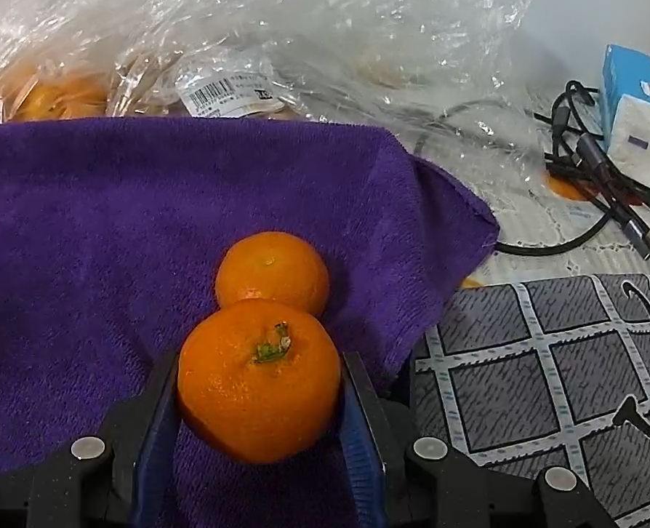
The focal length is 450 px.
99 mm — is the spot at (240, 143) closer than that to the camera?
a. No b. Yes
a

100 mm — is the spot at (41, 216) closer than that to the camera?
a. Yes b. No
b

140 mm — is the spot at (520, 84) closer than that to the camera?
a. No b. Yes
a

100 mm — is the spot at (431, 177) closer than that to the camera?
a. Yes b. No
b

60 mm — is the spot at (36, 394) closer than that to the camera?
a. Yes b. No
b

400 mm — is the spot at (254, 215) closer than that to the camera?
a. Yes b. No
a

